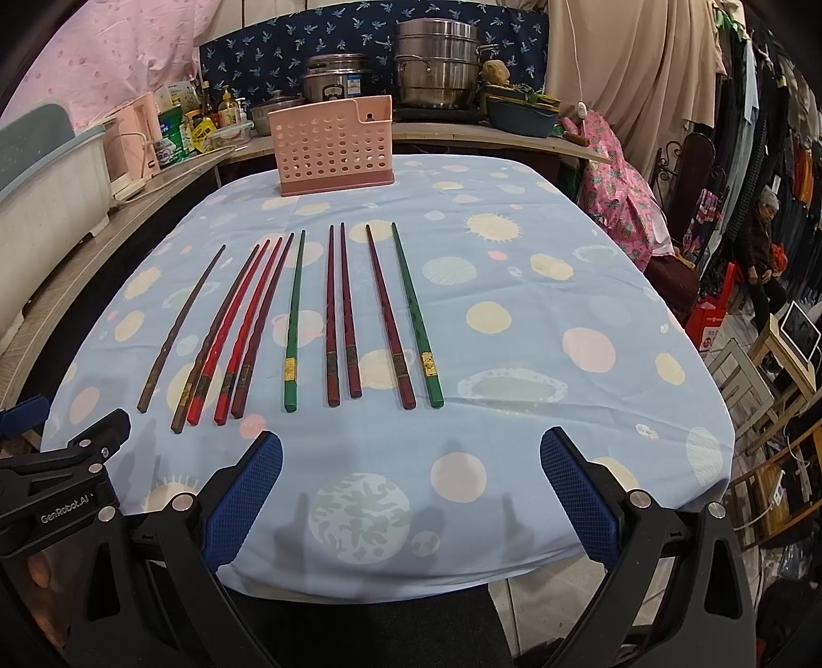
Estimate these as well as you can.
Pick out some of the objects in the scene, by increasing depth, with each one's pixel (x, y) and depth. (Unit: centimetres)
- brown chopstick: [179, 420], 17.2 cm
- red chopstick: [194, 414], 17.6 cm
- red chopstick: [221, 410], 17.9 cm
- red chopstick: [238, 404], 18.4 cm
- red chopstick: [408, 400], 18.9 cm
- green chopstick: [435, 395], 19.2 cm
- green chopstick: [290, 374], 19.9 cm
- brown chopstick: [153, 377], 20.0 cm
- red chopstick: [332, 372], 20.2 cm
- red chopstick: [352, 363], 20.9 cm
- pink plastic basket: [345, 143], 39.4 cm
- stainless steel pot: [260, 119], 73.5 cm
- yellow bottle: [228, 112], 78.2 cm

